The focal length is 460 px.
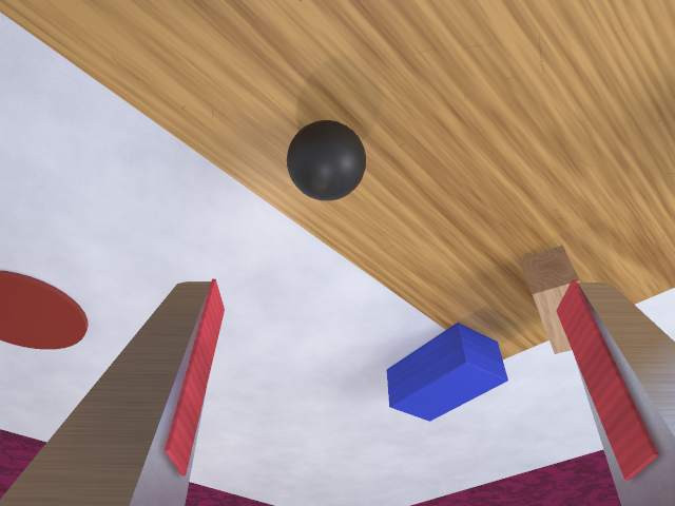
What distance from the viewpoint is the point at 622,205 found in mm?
253

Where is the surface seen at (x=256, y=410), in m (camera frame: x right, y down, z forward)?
(-0.075, 0.147, 0.432)

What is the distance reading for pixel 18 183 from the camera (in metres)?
0.247

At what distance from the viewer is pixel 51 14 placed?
0.609 feet

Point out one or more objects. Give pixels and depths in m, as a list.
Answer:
- block [550,290]: 0.262 m
- ball [326,160]: 0.195 m
- coaster [38,314]: 0.322 m

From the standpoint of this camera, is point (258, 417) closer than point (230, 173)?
No

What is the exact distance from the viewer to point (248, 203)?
0.837 ft

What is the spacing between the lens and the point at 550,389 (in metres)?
0.400

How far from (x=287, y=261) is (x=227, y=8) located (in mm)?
147

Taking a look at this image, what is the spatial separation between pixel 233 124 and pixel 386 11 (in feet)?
0.281

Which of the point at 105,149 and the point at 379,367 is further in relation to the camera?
the point at 379,367

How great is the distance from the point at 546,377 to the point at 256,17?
0.350m

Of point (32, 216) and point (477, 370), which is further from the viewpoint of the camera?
point (477, 370)

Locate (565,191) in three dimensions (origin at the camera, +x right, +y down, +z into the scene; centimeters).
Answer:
(12.2, -3.3, 24.7)

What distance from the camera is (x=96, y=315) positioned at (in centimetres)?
32.9

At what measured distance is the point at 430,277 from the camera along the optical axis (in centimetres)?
29.7

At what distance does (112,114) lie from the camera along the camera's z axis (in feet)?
0.713

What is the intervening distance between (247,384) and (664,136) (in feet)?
1.108
